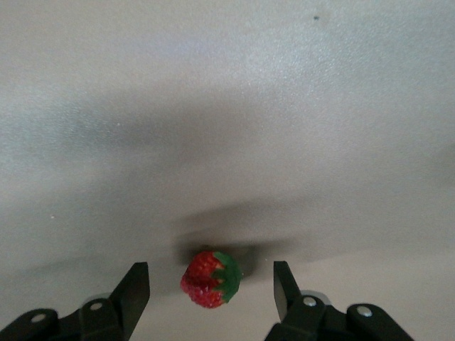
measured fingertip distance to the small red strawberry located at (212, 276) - 9 mm.
